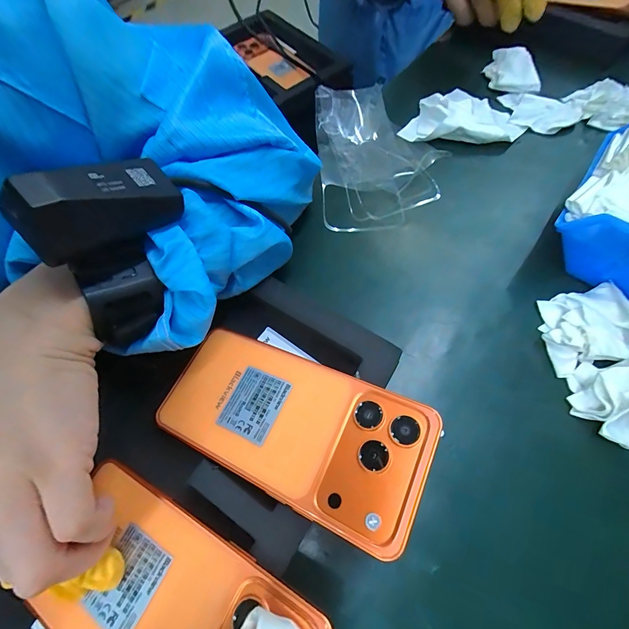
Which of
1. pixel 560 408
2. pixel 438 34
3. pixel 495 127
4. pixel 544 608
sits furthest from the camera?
pixel 438 34

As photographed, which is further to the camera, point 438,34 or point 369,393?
point 438,34

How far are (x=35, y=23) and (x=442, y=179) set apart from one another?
0.969 ft

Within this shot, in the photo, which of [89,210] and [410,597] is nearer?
[89,210]

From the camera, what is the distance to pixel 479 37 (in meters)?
0.378

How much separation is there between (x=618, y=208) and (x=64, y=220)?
0.325m

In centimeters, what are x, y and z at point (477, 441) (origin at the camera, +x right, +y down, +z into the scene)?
(10.8, 8.3, 22.4)

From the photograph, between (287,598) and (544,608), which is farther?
(544,608)

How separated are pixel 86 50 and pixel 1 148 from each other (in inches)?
2.55

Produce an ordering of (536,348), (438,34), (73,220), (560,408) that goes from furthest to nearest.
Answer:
(438,34), (536,348), (560,408), (73,220)

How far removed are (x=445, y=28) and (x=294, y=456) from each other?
0.532 meters

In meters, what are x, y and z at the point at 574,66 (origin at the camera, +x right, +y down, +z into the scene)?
(0.272, -0.259, 0.354)

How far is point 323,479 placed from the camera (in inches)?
7.01

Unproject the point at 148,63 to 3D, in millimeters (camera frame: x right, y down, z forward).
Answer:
(-94, -143, 193)

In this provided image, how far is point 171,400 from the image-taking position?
0.732 ft

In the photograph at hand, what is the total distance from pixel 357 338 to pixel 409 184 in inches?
6.94

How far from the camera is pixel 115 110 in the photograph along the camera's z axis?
18.8 centimetres

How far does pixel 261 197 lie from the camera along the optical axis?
8.74 inches

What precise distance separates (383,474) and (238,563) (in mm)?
83

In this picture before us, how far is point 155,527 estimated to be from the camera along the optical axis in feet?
0.607

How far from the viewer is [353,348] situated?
0.725 ft

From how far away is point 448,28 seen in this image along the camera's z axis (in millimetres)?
421

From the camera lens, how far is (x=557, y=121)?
0.330 meters
